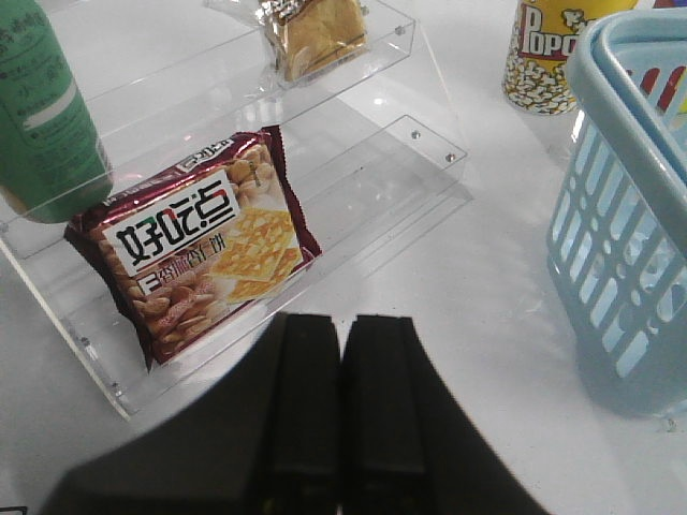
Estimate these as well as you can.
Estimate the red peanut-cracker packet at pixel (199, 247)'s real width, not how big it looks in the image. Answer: Approximately 136 mm
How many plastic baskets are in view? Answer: One
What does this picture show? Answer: A dark gripper reaches over a pale surface with a clear stepped rack holding snack packages, a green container at the left, and a blue basket and a popcorn container at the right.
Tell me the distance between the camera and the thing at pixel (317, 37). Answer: Approximately 401 mm
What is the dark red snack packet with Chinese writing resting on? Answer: A clear plastic rack
